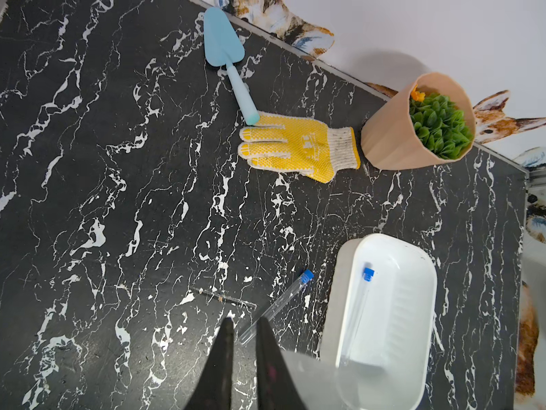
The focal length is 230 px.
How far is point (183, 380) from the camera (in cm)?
34.0
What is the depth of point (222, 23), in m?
0.40
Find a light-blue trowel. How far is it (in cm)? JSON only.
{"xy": [225, 50], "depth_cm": 40.0}
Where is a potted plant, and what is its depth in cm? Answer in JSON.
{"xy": [420, 131], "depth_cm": 35.2}
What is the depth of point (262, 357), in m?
0.07
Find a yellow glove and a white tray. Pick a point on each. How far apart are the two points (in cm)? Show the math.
Yellow glove: at (288, 144), depth ≈ 40.4 cm
White tray: at (398, 312), depth ≈ 41.8 cm
Difference across the image ≈ 34.9 cm
Depth difference = 41.8 - 40.4 = 1.4 cm
Straight-line distance = √(difference across the image² + depth difference²) = √(34.9² + 1.4²) = 34.9 cm
